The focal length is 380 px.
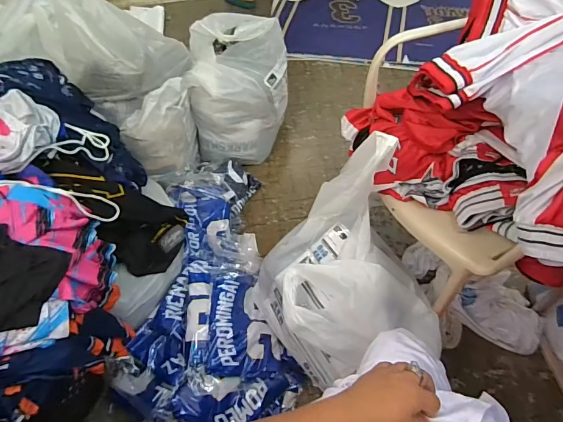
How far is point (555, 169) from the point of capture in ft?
1.731

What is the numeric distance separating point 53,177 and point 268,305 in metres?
0.637

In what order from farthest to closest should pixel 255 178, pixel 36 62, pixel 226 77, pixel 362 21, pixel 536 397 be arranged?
pixel 362 21 > pixel 255 178 > pixel 226 77 > pixel 36 62 > pixel 536 397

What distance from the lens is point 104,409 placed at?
101.4 cm

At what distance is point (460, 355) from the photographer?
1082mm

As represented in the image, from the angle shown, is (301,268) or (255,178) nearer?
(301,268)

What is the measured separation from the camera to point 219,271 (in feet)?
3.665

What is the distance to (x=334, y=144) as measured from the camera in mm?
1573

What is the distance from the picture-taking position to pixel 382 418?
1.452 feet

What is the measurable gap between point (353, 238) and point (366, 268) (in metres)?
0.080

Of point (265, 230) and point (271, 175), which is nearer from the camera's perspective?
point (265, 230)

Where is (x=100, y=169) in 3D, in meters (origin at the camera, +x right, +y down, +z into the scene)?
(-0.471, -0.107, 0.995)

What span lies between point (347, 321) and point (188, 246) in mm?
610

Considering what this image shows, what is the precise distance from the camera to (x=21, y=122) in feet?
2.840

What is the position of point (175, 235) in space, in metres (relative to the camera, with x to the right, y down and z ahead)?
(-0.320, 0.074, 1.149)

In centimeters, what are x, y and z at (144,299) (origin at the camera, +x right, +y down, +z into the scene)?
(-38.7, 24.8, 107.4)

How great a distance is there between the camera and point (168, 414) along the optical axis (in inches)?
36.70

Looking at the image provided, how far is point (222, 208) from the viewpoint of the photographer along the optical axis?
50.10 inches

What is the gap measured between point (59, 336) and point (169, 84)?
0.826 m

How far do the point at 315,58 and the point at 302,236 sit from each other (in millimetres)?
1307

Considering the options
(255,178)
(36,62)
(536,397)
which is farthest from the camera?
(255,178)

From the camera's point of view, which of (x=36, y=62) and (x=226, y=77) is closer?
(x=36, y=62)

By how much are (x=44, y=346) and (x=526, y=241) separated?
2.688 feet
